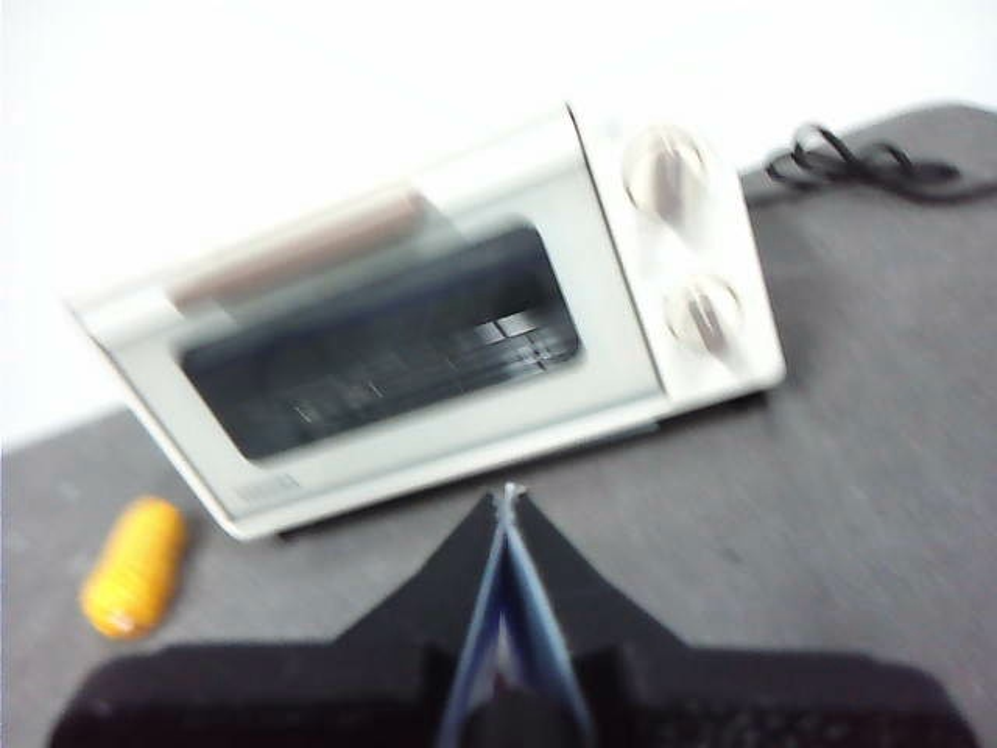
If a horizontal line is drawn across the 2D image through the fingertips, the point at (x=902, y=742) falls below it.
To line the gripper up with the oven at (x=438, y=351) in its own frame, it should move 4.0 cm left and 5.8 cm down.
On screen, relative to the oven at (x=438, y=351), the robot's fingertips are lower.
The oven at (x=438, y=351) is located 27.1 cm from the end effector's fingertips.
